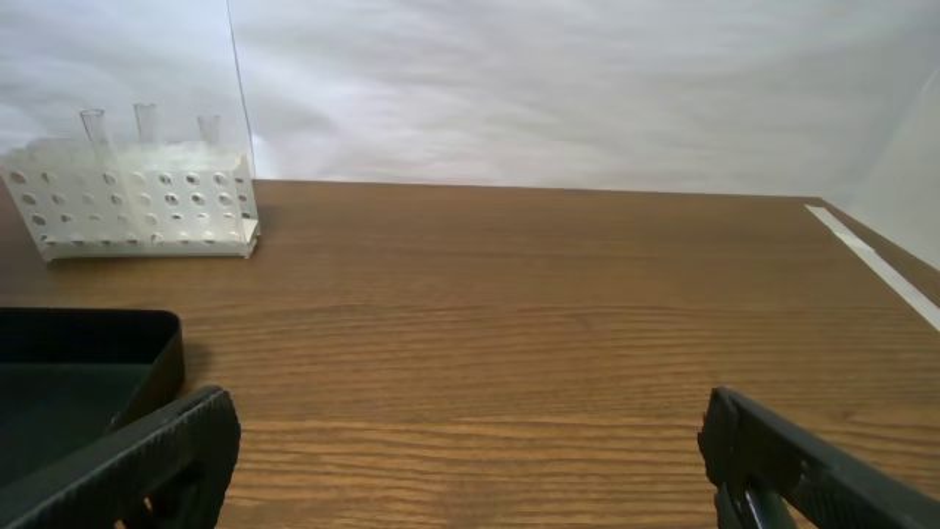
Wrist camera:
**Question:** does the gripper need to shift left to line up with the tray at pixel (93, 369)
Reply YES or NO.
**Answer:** YES

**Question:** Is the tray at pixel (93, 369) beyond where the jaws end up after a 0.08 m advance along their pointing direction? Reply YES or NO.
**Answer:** YES

